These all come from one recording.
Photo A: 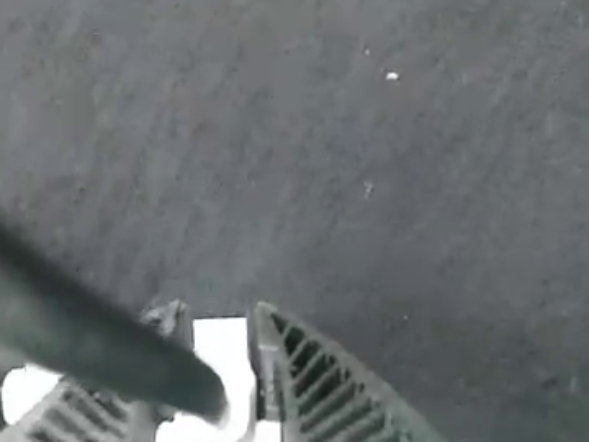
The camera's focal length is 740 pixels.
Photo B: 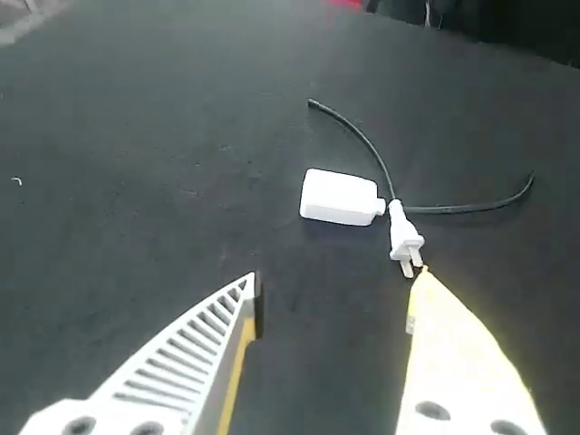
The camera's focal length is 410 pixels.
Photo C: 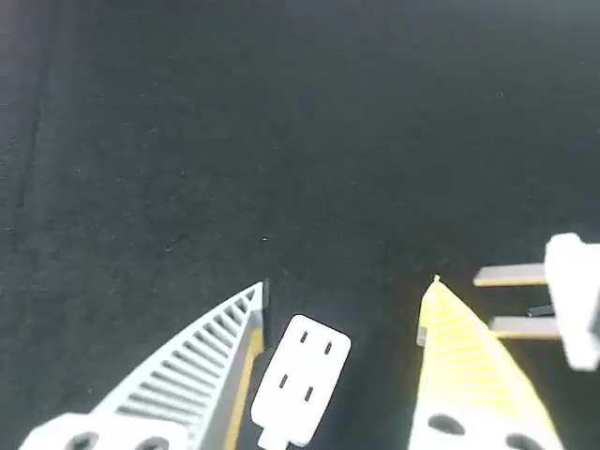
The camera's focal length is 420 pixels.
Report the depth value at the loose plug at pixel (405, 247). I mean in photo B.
25.5 centimeters from the camera.

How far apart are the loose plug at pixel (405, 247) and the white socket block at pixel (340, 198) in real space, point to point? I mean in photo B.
Straight line: 5.1 centimeters.

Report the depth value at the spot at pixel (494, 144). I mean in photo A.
It's about 14.7 centimeters away.

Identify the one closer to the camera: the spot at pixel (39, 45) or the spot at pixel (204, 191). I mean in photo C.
It looks like the spot at pixel (204, 191) is nearer.

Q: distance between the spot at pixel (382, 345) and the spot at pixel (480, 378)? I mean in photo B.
My estimate is 16.2 centimeters.

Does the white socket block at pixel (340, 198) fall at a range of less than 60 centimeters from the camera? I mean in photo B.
Yes.

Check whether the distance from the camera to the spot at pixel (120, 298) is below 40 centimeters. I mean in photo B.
Yes.

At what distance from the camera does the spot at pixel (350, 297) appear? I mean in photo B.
That's 25.4 centimeters.

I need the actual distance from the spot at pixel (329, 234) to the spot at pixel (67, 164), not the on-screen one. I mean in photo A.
Best guess: 5.8 centimeters.

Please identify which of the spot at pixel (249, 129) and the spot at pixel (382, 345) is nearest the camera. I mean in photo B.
Should be the spot at pixel (382, 345).

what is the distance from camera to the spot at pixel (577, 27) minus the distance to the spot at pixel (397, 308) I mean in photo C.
The spot at pixel (577, 27) is 24.9 centimeters farther back.

